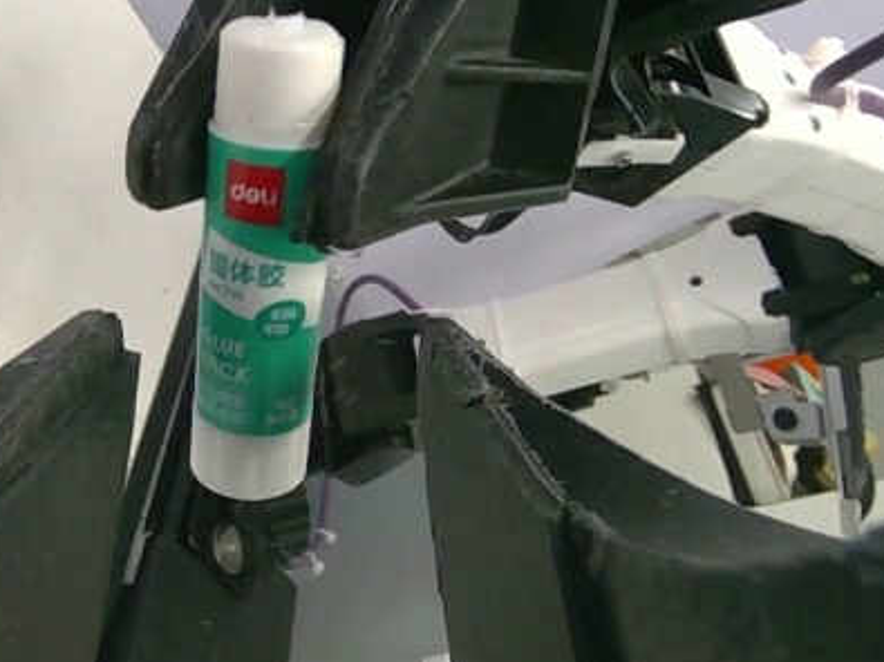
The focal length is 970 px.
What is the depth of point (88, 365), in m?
0.117
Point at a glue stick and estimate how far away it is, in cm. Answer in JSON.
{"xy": [283, 50], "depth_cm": 13.0}
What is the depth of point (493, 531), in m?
0.085
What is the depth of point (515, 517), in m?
0.076
